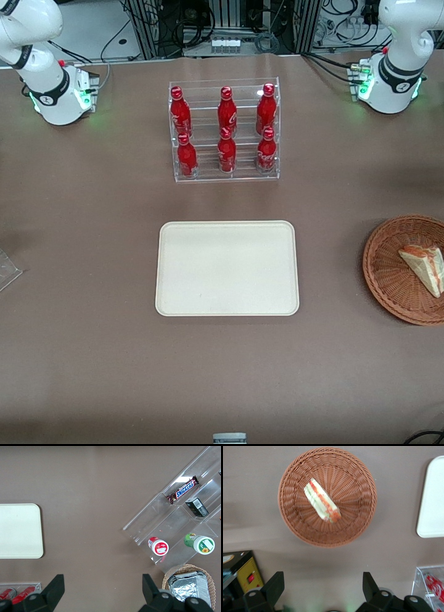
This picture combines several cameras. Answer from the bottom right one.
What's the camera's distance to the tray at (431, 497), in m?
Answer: About 0.448 meters
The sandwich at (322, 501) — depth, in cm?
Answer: About 35.7 centimeters
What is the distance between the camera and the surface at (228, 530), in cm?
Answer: About 48.4 centimeters
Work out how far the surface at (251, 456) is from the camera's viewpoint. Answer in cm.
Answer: About 40.1 centimeters
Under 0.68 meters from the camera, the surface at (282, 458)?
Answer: Yes
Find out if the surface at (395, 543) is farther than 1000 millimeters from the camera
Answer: No
